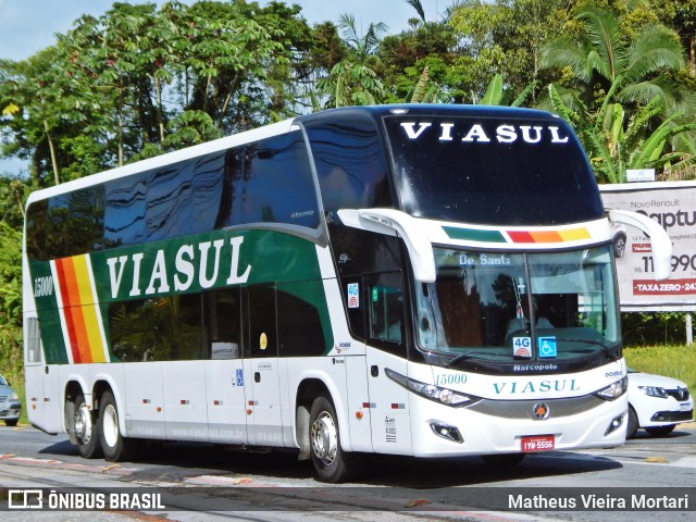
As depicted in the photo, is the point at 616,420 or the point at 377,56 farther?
the point at 377,56

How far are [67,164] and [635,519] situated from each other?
4153 cm

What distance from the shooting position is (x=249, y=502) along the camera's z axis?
40.6 ft

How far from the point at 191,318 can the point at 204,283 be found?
2.19ft

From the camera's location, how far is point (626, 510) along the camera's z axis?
1055cm

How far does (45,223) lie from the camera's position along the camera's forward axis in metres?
21.7

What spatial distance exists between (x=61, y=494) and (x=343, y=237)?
4.10m

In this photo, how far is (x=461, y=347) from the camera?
41.3ft

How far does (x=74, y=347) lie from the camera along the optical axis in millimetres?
20625

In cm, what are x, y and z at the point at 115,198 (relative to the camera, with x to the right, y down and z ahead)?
(-357, -96, 1934)

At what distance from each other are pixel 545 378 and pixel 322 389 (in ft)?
9.18

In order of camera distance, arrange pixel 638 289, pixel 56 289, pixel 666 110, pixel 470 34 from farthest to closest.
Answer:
pixel 470 34 > pixel 666 110 > pixel 638 289 > pixel 56 289

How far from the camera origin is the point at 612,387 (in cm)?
1323

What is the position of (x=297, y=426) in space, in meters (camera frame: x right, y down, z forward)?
(-0.59, 1.93, 14.62)

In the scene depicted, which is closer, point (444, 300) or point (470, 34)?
point (444, 300)

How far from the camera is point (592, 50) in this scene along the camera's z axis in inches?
1640

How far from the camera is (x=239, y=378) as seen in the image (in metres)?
15.9

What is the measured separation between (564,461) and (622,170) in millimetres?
18708

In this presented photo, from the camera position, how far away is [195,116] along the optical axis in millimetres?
44688

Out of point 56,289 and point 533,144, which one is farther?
point 56,289

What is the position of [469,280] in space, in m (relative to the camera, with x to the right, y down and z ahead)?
(1.23, 0.19, 12.77)

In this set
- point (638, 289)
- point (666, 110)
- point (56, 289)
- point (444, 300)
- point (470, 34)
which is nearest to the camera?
point (444, 300)

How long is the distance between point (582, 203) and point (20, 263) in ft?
113
